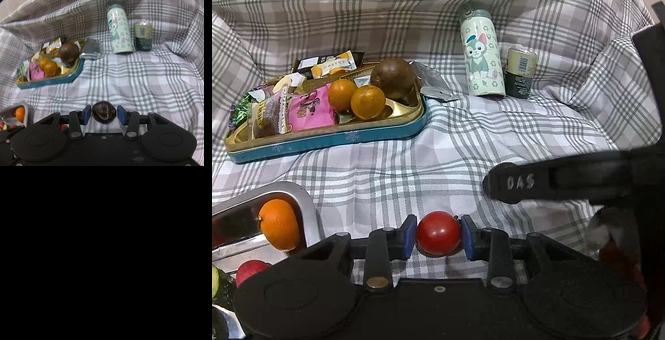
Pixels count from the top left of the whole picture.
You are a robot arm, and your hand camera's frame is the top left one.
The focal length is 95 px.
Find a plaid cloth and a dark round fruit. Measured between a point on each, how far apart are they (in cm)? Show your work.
Plaid cloth: at (140, 79), depth ≈ 20.8 cm
Dark round fruit: at (104, 114), depth ≈ 13.2 cm
Gap across the image ≈ 10.0 cm
Depth gap = 20.8 - 13.2 = 7.6 cm
Total distance = √(gap across the image² + depth gap²) = √(10.0² + 7.6²) = 12.6 cm
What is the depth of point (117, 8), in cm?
22.7
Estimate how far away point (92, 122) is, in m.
0.164
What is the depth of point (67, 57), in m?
0.243
